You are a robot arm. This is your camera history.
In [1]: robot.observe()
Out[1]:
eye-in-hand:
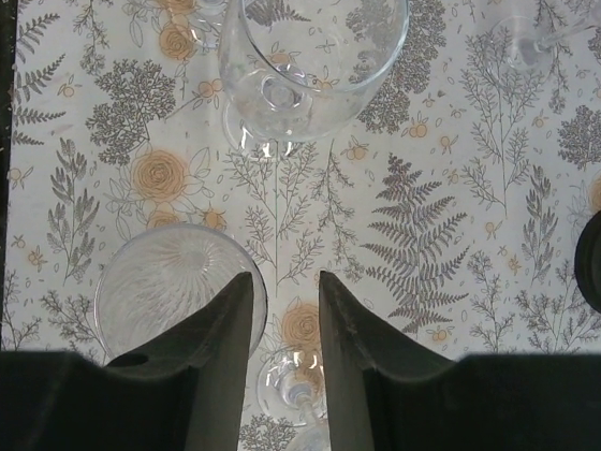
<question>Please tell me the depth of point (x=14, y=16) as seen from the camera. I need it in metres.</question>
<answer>0.307</answer>
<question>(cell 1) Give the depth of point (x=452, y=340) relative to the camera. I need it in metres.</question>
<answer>0.382</answer>
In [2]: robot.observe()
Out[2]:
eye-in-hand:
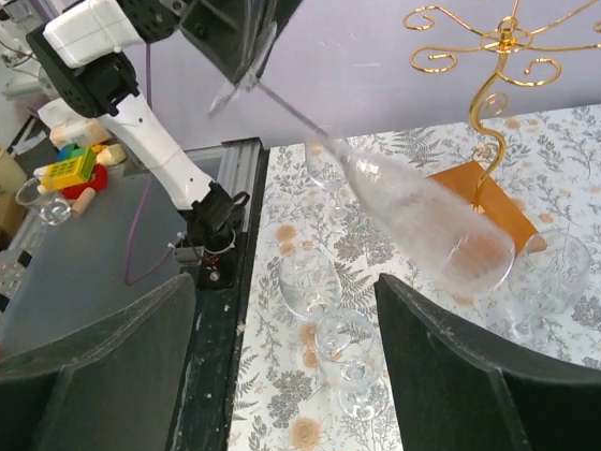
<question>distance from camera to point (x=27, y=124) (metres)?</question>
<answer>2.773</answer>
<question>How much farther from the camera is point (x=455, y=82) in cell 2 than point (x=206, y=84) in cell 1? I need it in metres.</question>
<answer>0.536</answer>
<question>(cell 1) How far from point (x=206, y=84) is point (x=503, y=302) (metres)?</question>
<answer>0.324</answer>
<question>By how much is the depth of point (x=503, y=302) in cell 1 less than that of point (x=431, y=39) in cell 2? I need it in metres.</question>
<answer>0.407</answer>
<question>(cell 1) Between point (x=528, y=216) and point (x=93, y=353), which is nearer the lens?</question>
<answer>point (x=93, y=353)</answer>
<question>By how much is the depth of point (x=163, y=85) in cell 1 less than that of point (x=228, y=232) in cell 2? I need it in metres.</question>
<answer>0.459</answer>
